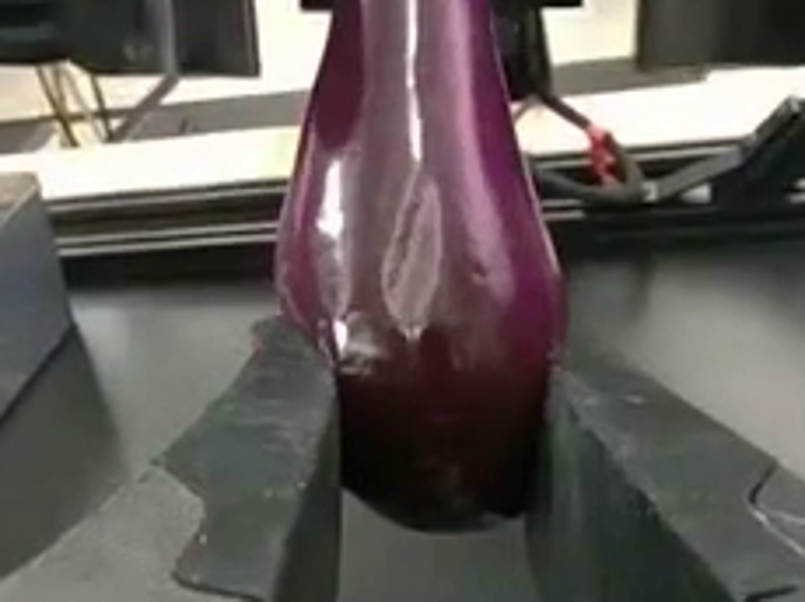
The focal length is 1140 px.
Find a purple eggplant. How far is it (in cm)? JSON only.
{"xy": [414, 267], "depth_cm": 9.3}
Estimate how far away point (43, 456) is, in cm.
50.2
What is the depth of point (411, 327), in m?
0.092
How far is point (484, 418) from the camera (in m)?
0.092
